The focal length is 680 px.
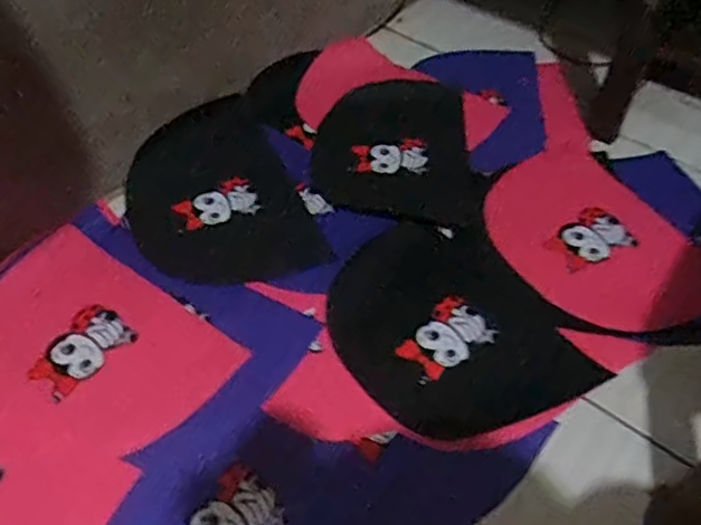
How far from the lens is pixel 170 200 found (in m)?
0.84

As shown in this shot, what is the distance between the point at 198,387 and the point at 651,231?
22.31 inches

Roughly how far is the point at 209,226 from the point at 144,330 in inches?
6.30

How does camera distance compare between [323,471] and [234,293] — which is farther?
[234,293]

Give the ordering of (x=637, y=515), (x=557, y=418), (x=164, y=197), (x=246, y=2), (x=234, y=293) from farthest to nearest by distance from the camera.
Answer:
(x=246, y=2) > (x=164, y=197) > (x=234, y=293) > (x=557, y=418) > (x=637, y=515)

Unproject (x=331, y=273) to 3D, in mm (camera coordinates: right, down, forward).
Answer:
(-21, 12, 756)

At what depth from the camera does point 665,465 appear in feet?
2.05

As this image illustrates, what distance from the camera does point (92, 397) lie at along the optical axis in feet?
2.21

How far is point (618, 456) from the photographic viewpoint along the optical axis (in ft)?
2.11

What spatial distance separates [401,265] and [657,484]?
12.95 inches

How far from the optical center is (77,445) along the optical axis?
0.64 metres

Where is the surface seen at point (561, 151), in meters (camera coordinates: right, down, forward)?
(0.270, -0.142, 0.873)

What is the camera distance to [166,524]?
0.58 meters

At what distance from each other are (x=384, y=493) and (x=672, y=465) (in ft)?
0.87

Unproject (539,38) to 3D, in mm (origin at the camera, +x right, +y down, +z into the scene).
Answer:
(313, -372, 1133)

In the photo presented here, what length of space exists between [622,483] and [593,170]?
40.2 centimetres

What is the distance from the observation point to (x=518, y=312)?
729mm

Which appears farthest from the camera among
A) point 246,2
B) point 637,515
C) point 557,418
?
point 246,2

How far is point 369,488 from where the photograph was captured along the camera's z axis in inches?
24.31

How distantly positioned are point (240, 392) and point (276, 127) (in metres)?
0.40

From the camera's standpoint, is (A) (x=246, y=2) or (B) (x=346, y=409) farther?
(A) (x=246, y=2)

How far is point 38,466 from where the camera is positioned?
0.62 meters

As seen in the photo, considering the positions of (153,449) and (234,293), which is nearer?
(153,449)
